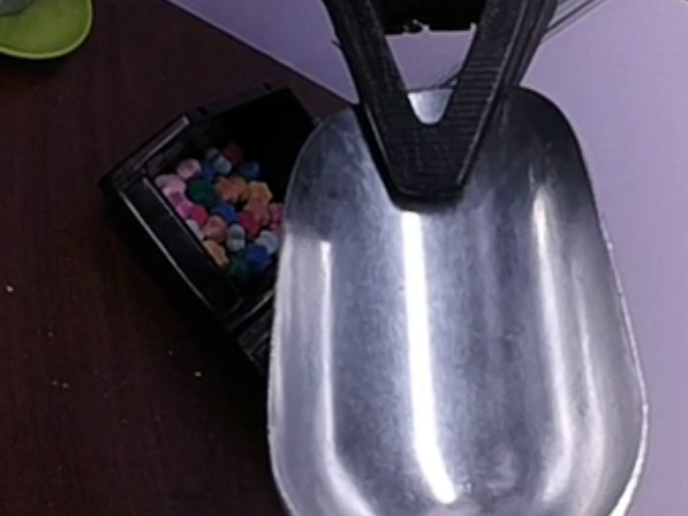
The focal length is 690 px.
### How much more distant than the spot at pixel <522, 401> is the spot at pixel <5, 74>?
It's 28.4 centimetres farther away.

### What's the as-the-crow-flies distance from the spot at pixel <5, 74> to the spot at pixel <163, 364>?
Straight line: 21.4 centimetres.

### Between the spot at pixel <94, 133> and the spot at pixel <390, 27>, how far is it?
Best guess: 32.2 centimetres.

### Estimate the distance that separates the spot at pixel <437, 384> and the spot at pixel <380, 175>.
Roughly 4.8 centimetres.

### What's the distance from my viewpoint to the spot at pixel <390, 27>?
18.2 centimetres, roughly.

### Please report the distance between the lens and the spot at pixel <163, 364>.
I'd estimate 39.2 centimetres.

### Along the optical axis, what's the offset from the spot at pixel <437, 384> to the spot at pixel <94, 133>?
It's 31.6 centimetres deeper.

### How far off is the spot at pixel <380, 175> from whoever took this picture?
Estimated at 15.1 centimetres.

